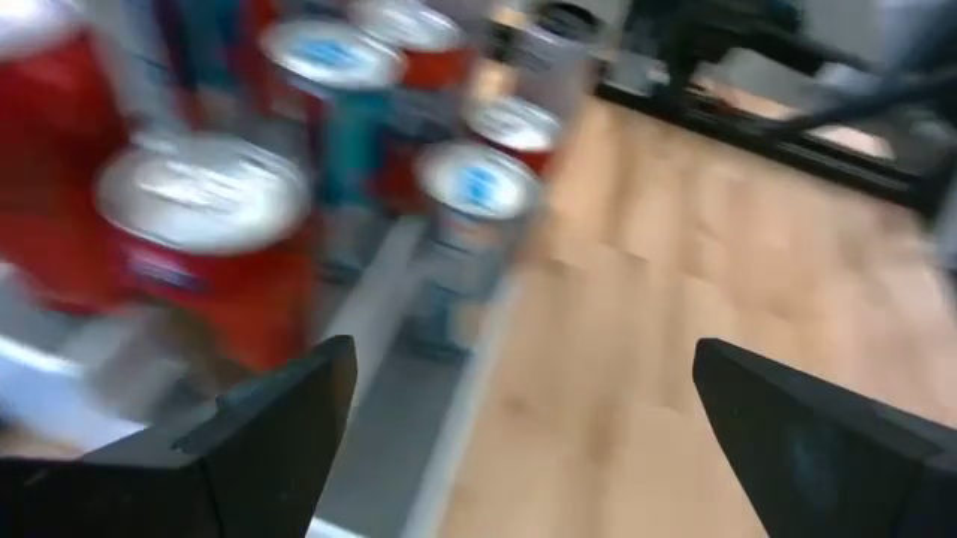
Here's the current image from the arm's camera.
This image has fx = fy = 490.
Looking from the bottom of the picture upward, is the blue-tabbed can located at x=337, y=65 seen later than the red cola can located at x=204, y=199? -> yes
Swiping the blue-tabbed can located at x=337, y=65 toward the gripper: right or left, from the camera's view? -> right
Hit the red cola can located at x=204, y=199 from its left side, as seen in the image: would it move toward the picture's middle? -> yes
